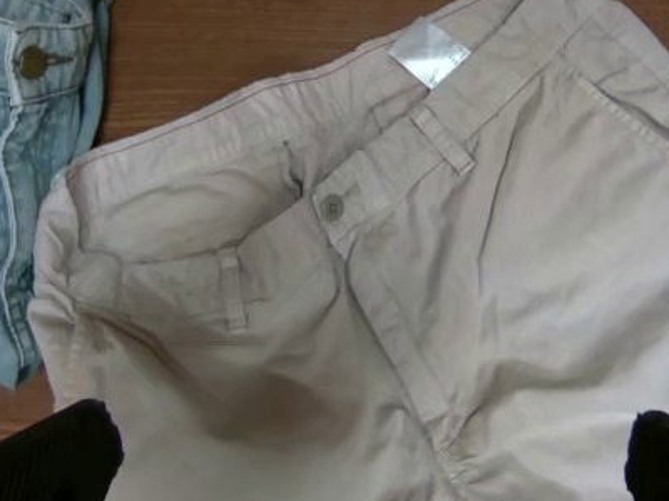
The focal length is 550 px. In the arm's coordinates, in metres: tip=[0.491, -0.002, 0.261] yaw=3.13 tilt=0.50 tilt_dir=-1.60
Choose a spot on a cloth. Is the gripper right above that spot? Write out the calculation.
Cloth: pixel (388, 278)
Going straight down, the gripper lands at: (366, 307)
Gap right in the picture ≈ 0.015 m
Gap up in the picture ≈ 0.020 m
Picture right, in the arm's axes = (cos(yaw), sin(yaw)) = (cos(3.13), sin(3.13)) = (-1.000, 0.012)
Picture up, in the arm's axes = (-sin(yaw), cos(yaw)) = (-0.012, -1.000)
Move = gap right × picture right + gap up × picture up = 0.015 × (-1.000, 0.012) + 0.020 × (-0.012, -1.000) = (-0.015, -0.020) m
Goal = tip + move = (0.491, -0.002) + (-0.015, -0.020) = (0.476, -0.022) m
Length of the move = √((-0.015)² + (-0.020)²) = 0.025 m
Lined up (within 0.02 m)? 0.025 ≥ 0.02, so no
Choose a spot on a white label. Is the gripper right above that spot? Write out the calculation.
White label: pixel (425, 47)
Going straight down, the gripper lands at: (366, 307)
Gap right in the picture ≈ 0.037 m
Gap up in the picture ≈ 0.175 m
Picture right, in the arm's axes = (cos(yaw), sin(yaw)) = (cos(3.13), sin(3.13)) = (-1.000, 0.012)
Picture up, in the arm's axes = (-sin(yaw), cos(yaw)) = (-0.012, -1.000)
Move = gap right × picture right + gap up × picture up = 0.037 × (-1.000, 0.012) + 0.175 × (-0.012, -1.000) = (-0.039, -0.175) m
Goal = tip + move = (0.491, -0.002) + (-0.039, -0.175) = (0.452, -0.177) m
Length of the move = √((-0.039)² + (-0.175)²) = 0.179 m
Lined up (within 0.02 m)? 0.179 ≥ 0.02, so no
